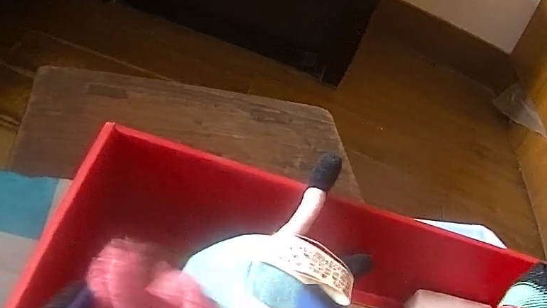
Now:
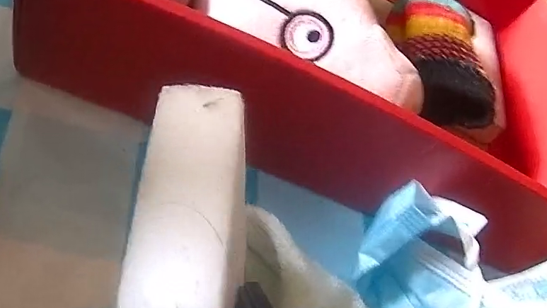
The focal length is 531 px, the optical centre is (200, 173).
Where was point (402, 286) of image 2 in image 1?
out of view
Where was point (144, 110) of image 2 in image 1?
out of view
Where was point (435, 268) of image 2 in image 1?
out of view
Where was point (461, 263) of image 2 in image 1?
out of view
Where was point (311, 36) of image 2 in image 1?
out of view
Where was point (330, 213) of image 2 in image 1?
out of view
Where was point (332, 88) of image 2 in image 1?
out of view
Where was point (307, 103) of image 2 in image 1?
out of view
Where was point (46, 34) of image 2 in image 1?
out of view
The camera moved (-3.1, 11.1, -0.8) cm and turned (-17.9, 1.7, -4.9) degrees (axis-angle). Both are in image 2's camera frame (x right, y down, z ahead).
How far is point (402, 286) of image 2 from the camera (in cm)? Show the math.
Same point in image 1: out of view, so can't triangulate
Estimated depth ≈ 19.6 cm
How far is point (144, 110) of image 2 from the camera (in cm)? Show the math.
Same point in image 1: out of view, so can't triangulate
Estimated depth ≈ 21.7 cm
